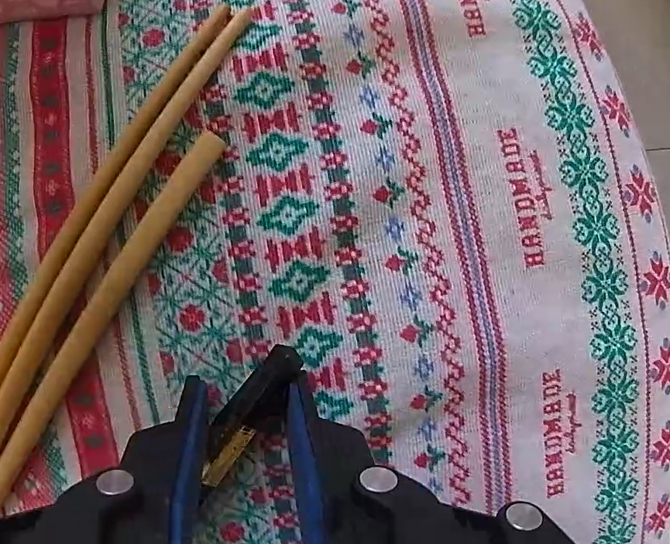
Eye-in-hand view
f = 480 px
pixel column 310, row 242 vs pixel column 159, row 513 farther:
pixel column 310, row 242
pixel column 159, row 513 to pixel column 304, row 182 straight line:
9.2 centimetres
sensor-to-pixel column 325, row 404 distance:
12.8 centimetres
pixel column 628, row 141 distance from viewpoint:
13.7 centimetres
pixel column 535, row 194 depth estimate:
13.4 centimetres
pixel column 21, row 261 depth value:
12.4 centimetres
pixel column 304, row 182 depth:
13.0 centimetres
